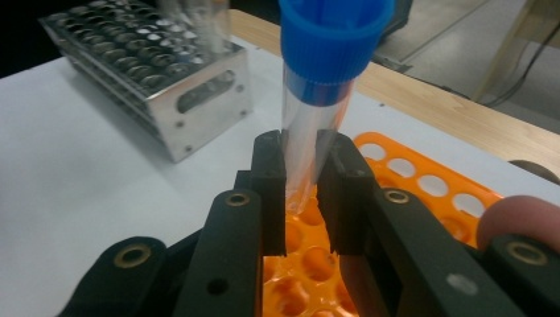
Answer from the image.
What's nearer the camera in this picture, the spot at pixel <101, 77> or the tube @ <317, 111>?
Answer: It looks like the tube @ <317, 111> is nearer.
